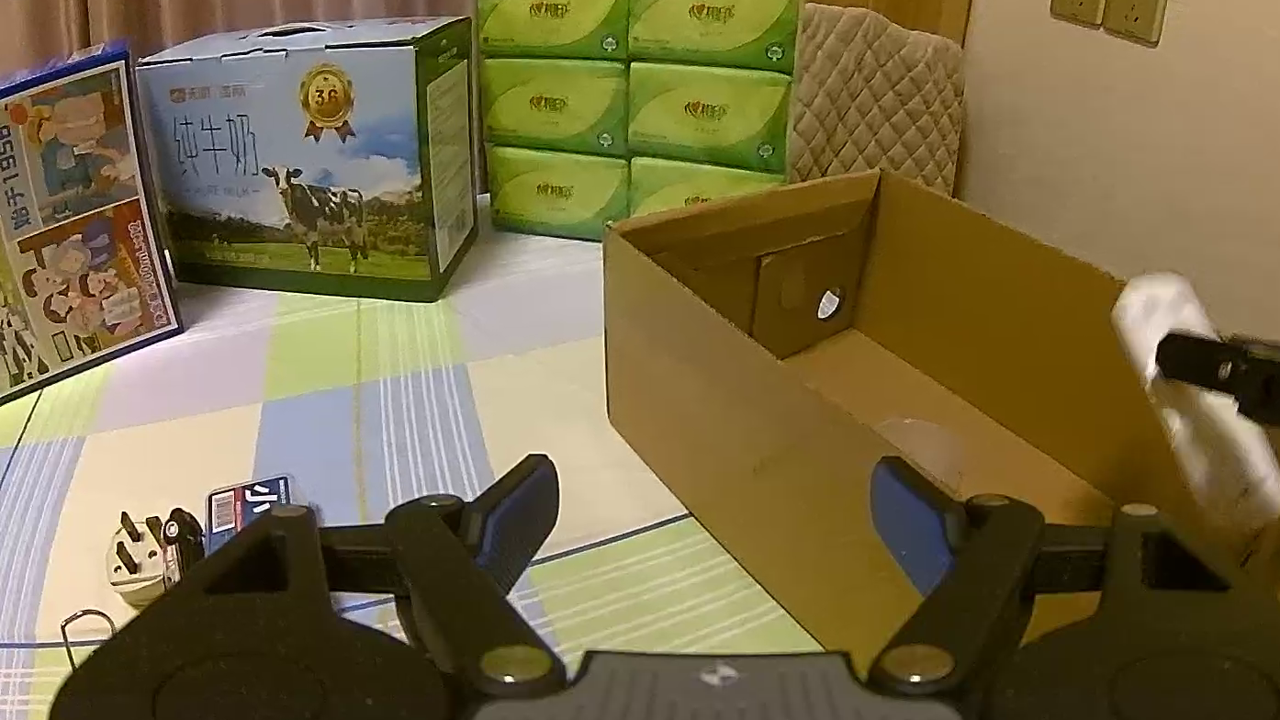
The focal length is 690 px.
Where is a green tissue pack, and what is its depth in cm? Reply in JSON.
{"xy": [696, 114], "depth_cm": 53.1}
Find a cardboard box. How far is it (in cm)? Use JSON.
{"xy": [313, 155], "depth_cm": 42.7}
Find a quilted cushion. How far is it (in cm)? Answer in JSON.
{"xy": [880, 88], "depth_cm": 79.7}
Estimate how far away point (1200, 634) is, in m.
0.054
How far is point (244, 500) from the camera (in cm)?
26.9
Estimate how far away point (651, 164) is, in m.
0.558
